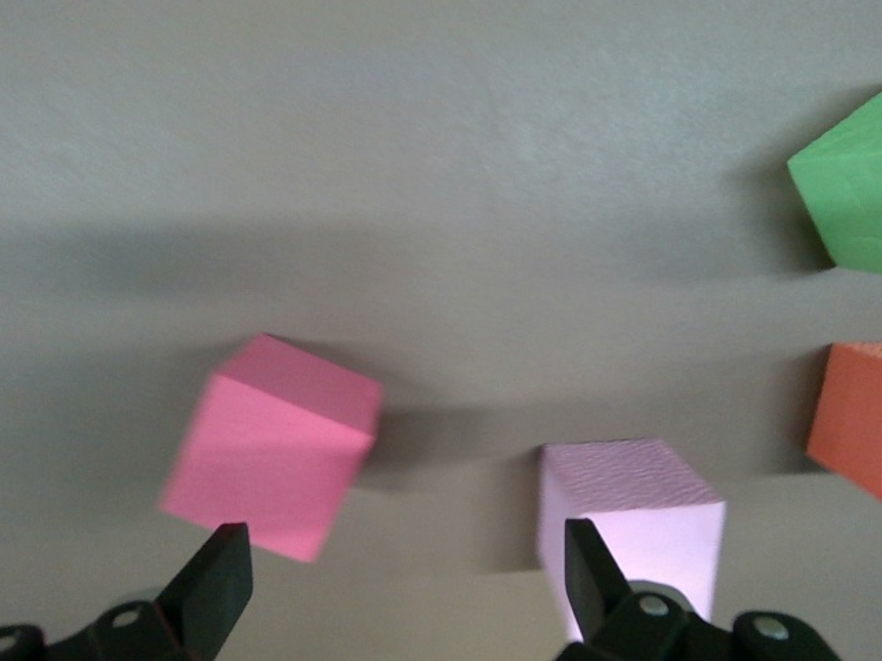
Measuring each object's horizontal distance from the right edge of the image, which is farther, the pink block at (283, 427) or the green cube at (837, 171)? The pink block
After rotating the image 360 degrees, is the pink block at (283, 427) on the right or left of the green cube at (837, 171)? Left
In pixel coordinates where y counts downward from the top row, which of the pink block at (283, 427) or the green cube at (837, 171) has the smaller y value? The green cube
